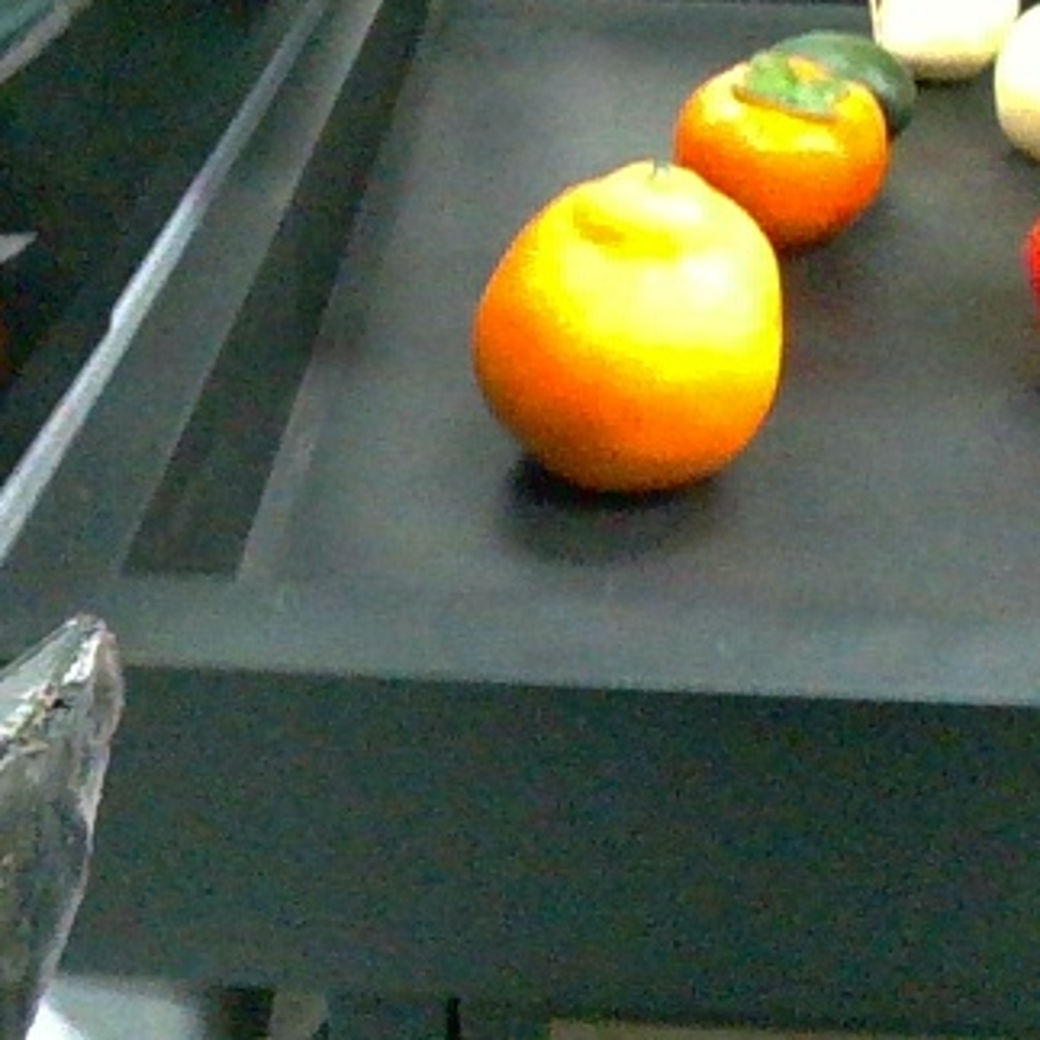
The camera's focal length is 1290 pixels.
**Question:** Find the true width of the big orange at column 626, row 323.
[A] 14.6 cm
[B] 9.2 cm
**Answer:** B

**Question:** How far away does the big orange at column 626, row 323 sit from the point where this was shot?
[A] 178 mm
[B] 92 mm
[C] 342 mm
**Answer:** C

